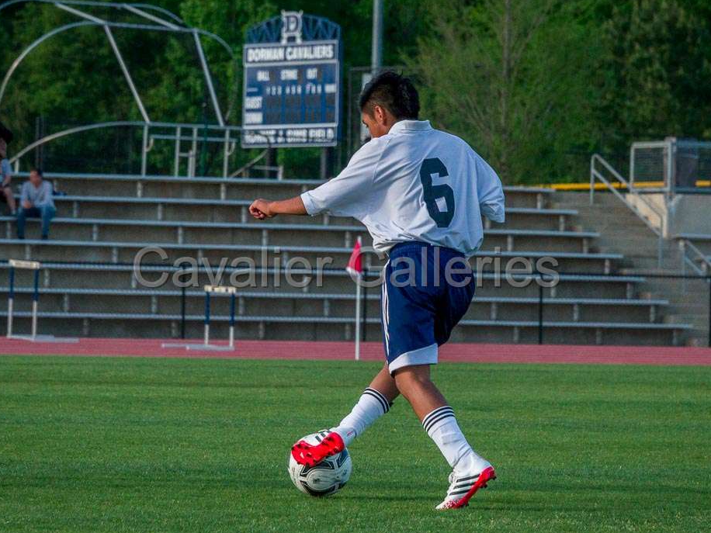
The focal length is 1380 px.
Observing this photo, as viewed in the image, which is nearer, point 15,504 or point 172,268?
point 15,504

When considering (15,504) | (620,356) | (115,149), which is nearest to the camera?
(15,504)

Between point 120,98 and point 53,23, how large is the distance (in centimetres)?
424

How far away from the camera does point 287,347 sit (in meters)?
22.6

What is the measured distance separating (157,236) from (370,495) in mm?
20958

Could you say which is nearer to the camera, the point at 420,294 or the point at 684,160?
the point at 420,294

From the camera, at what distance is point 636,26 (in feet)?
172

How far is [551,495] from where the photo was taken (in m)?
7.12

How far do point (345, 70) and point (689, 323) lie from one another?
104 ft

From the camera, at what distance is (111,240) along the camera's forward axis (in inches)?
1084

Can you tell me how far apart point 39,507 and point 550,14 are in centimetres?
3484

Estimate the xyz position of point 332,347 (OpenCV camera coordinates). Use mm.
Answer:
(-377, 1341, 22730)

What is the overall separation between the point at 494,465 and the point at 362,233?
1977cm

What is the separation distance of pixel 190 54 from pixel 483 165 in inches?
2005

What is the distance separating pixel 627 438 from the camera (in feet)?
32.7

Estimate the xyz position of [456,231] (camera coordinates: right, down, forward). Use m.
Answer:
(0.50, -0.17, 6.84)

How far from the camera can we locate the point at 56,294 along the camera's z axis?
84.0 ft

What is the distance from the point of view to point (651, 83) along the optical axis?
52334 millimetres

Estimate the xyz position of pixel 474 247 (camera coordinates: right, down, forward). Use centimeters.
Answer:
(60, -9, 697)

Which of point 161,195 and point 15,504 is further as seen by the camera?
point 161,195

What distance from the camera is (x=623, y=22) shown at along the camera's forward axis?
175 ft

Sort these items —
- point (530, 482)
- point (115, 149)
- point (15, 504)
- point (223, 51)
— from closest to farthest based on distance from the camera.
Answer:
point (15, 504)
point (530, 482)
point (115, 149)
point (223, 51)

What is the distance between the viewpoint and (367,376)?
16.0 metres
